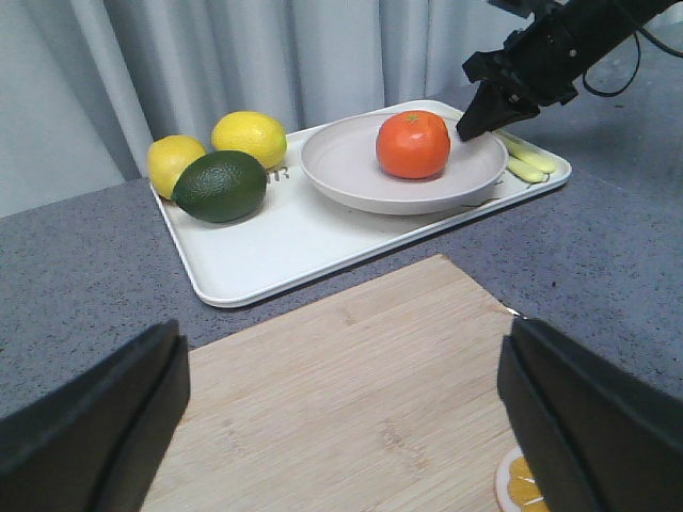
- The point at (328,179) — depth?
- 55.6 centimeters
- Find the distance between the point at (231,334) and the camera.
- 38.1 centimeters
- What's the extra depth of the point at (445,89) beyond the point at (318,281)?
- 34.5 centimeters
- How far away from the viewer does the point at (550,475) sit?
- 9.8 centimeters
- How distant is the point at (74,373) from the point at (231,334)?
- 10.7 centimeters
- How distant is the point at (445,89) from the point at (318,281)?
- 45.8 centimeters
